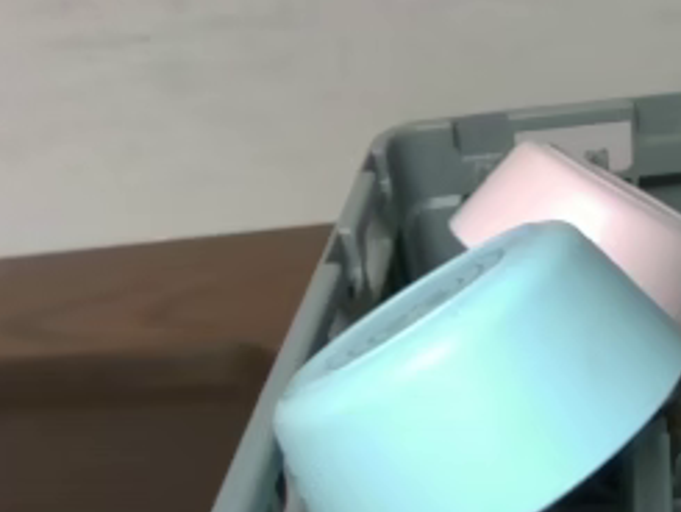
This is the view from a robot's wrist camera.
[request] How much distance separates the camera from the surface at column 465, row 382? A rough figure will do.
[reply] Somewhere near 20 cm.
[request] I'd like the distance from the camera to the surface at column 51, row 82. A rough figure will do.
[reply] I'd say 64 cm.
[request] The surface at column 159, row 491 is how far from the camera? A rough figure will do.
[reply] Looks like 40 cm.
[request] distance from camera to the surface at column 657, row 140? A rough figure will do.
[reply] It's roughly 46 cm from the lens.
[request] Depth estimate for the surface at column 262, row 441, please. A rough figure will do.
[reply] I'd estimate 25 cm.
